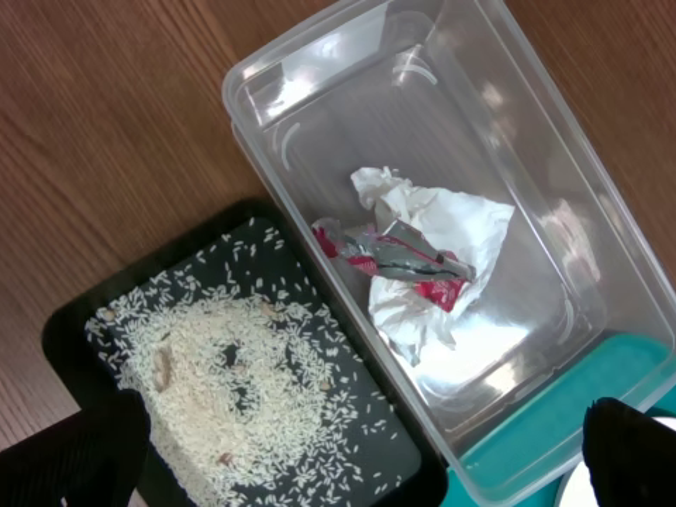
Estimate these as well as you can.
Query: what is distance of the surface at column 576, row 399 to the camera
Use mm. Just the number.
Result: 383
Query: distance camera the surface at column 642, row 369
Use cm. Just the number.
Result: 38.6
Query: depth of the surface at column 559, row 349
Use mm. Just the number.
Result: 384
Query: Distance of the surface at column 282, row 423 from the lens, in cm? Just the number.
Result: 36.6
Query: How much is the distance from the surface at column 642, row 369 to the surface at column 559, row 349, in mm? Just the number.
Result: 81
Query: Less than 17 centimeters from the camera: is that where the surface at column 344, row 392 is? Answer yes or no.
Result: no
